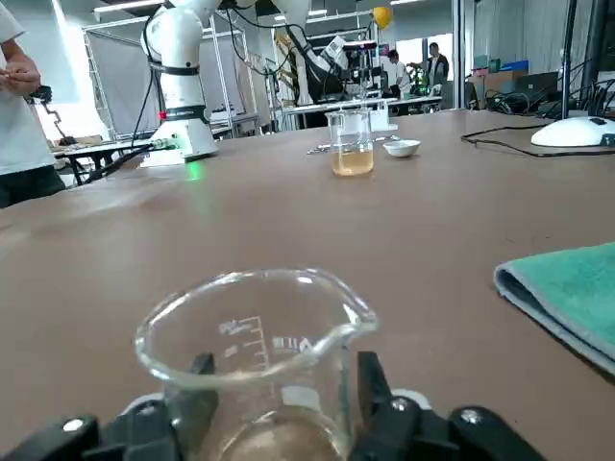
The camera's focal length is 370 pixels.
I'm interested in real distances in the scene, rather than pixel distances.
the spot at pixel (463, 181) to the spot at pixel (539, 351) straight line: 0.350 m
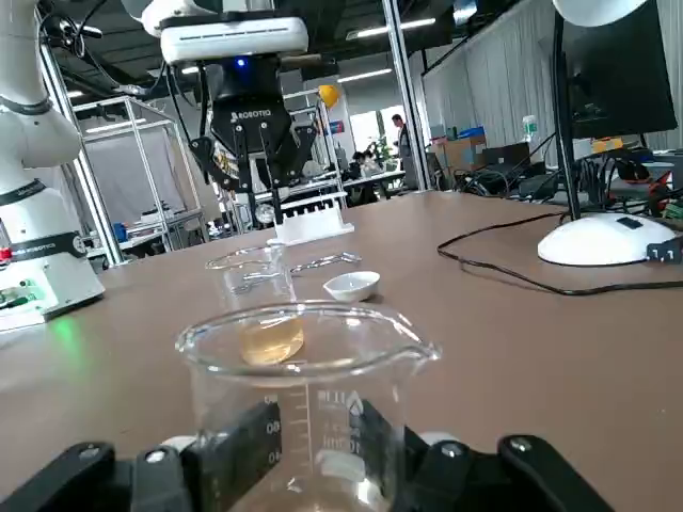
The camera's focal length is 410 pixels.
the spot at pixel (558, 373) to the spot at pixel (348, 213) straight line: 1.109 m
